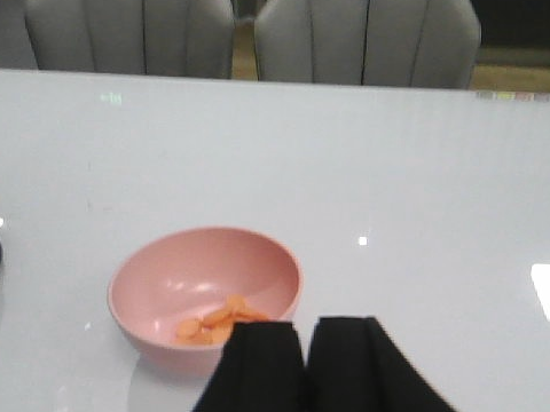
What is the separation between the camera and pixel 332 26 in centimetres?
127.5

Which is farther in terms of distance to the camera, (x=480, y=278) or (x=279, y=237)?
(x=279, y=237)

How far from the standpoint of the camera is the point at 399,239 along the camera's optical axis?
54.3cm

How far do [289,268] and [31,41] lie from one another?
1.136 meters

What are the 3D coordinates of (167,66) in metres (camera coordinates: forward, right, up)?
(1.386, -0.260, 0.339)

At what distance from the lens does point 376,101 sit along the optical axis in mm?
846

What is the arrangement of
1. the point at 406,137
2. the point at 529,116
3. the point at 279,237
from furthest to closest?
the point at 529,116 > the point at 406,137 > the point at 279,237

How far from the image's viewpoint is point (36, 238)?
0.547m

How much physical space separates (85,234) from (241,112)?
0.330 metres

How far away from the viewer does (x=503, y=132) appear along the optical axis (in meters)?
0.751

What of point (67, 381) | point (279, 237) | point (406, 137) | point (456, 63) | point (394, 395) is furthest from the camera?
point (456, 63)

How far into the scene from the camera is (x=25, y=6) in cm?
128.1

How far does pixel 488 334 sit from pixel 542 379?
1.96 inches

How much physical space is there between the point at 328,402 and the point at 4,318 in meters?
0.438

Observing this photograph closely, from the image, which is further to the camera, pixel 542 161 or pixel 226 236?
pixel 542 161

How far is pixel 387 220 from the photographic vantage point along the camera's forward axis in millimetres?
572

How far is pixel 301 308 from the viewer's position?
0.459 metres

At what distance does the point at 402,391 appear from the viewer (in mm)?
85

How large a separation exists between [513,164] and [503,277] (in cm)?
22.9

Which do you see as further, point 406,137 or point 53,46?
point 53,46

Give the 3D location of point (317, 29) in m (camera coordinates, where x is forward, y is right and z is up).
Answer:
(1.271, 0.097, 0.398)

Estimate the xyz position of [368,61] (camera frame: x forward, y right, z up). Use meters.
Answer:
(1.304, 0.216, 0.336)

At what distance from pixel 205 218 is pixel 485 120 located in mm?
440
